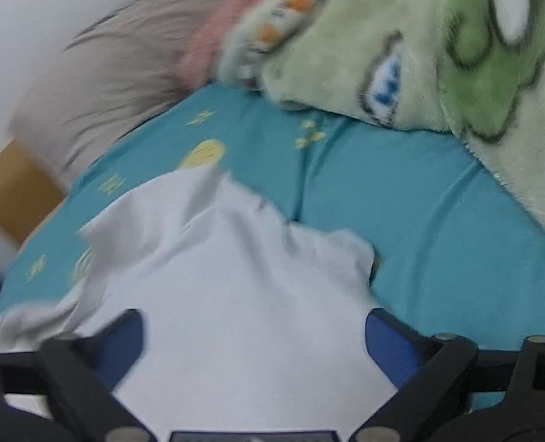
- bunched pale green fleece blanket (x, y): (507,47)
- the surface at (463,160) range from camera: 29.8 cm
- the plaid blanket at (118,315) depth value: Not in frame
- the surface at (26,425) depth: 5.3 cm
